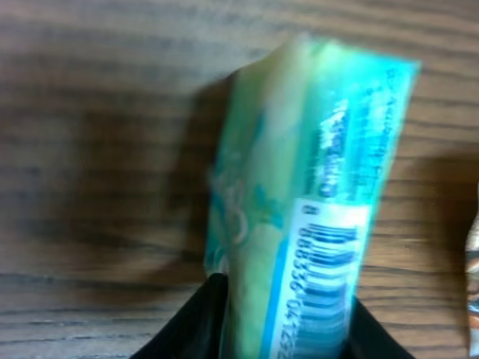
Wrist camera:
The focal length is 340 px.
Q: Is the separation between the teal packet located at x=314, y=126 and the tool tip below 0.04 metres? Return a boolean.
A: false
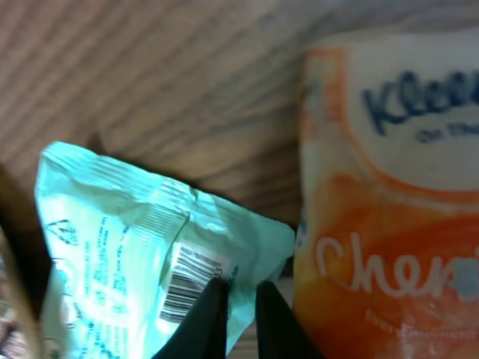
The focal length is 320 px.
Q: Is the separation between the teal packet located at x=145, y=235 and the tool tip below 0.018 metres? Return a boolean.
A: false
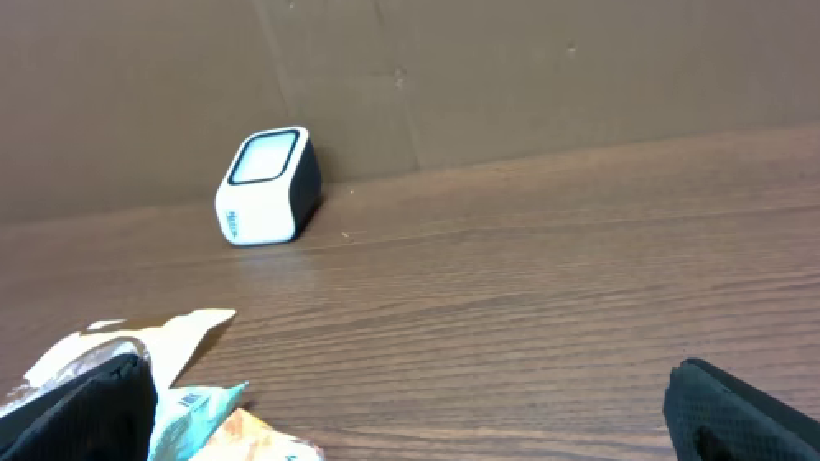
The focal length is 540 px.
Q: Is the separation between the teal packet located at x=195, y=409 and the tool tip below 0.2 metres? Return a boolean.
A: false
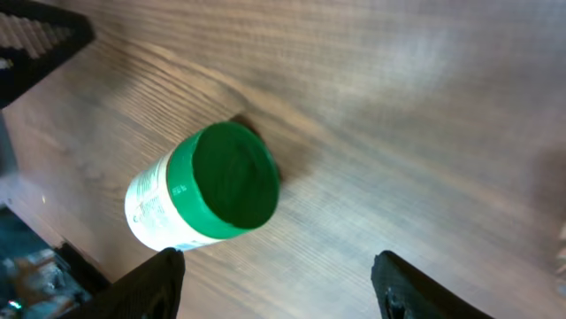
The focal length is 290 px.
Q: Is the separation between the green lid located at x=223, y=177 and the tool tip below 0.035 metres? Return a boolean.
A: false
